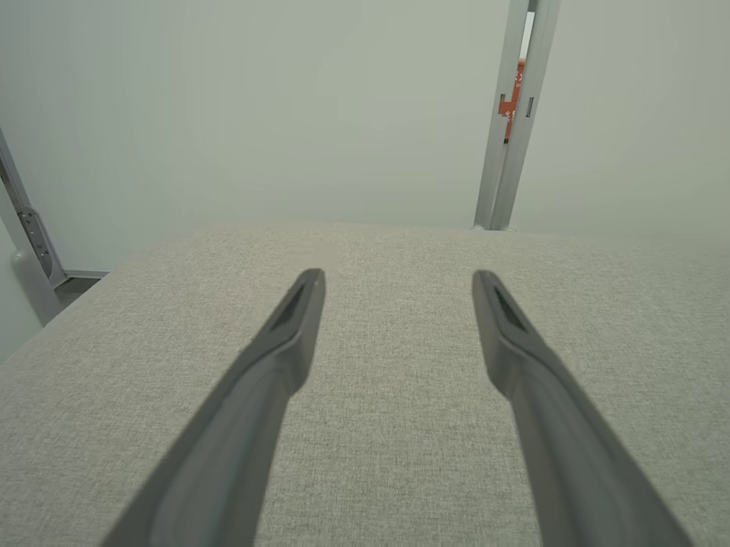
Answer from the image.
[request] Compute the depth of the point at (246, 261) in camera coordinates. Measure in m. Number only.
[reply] 0.393
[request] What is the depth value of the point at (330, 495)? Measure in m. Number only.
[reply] 0.194
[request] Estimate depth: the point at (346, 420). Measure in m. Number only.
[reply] 0.228
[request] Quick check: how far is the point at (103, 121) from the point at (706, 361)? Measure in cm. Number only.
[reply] 99.0
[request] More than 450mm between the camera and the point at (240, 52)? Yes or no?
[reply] Yes.
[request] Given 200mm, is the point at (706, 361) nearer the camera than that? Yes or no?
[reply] No.
